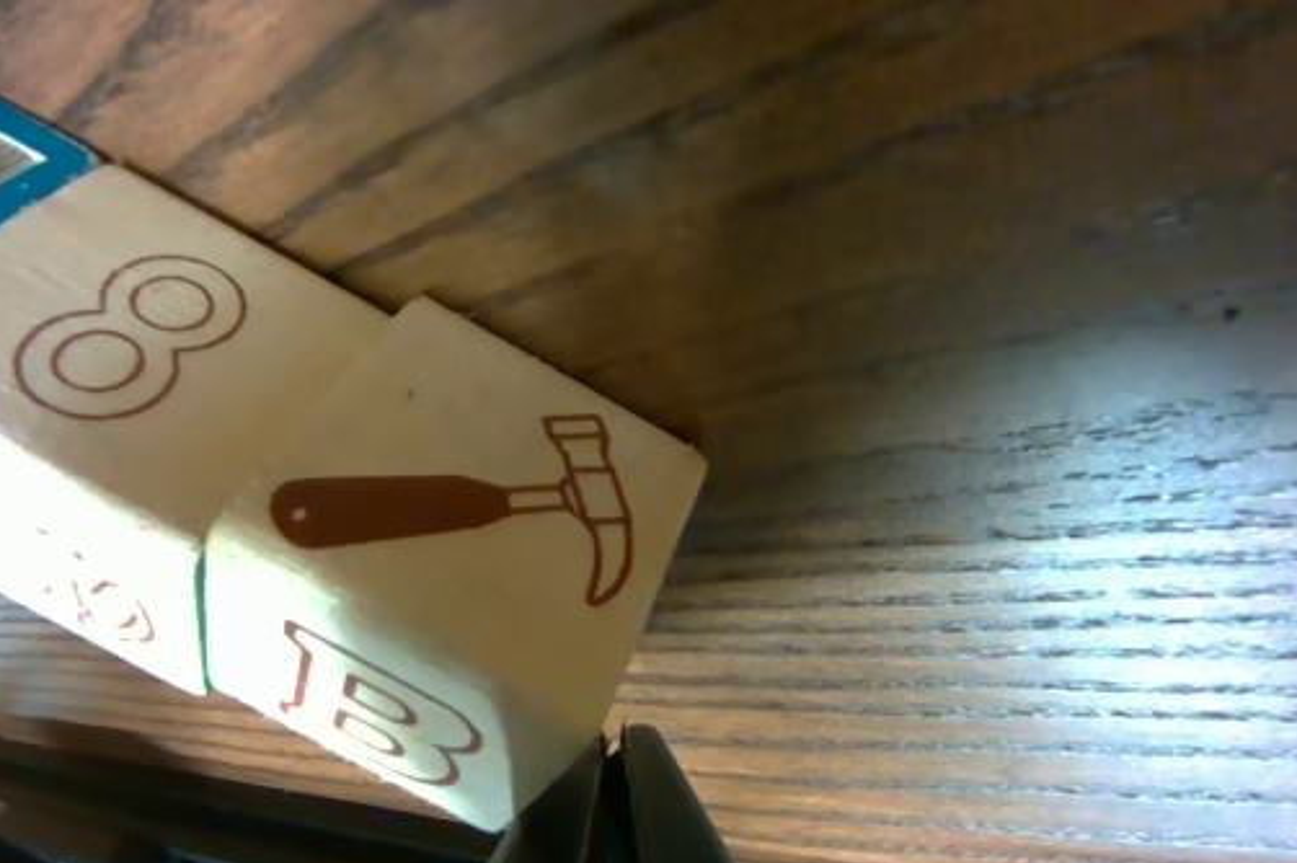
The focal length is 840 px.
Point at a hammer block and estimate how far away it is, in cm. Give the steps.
Location: (445, 533)
Opposite edges: (265, 463), (627, 658)
Span in pixels = √((627 − 265)² + (658 − 463)²) = 411 px
True span ≈ 3.2 cm
Depth = focal length × true span / span in pixels = 840 × 3.2 / 411 = 6.5 cm
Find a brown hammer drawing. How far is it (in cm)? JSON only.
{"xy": [332, 512], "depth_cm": 6.4}
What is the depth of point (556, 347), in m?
0.075
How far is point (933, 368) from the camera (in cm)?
6.3
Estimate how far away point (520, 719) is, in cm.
6.3
